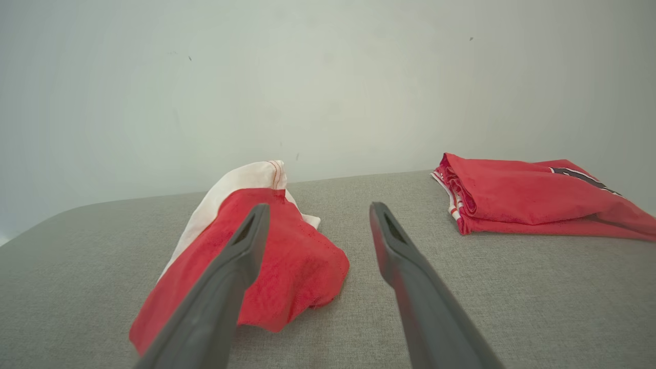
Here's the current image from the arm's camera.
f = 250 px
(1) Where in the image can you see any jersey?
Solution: (528, 197)
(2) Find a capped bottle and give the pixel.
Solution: I can't answer that: there isn't a capped bottle in the photo.
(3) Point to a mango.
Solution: I don't see a mango.
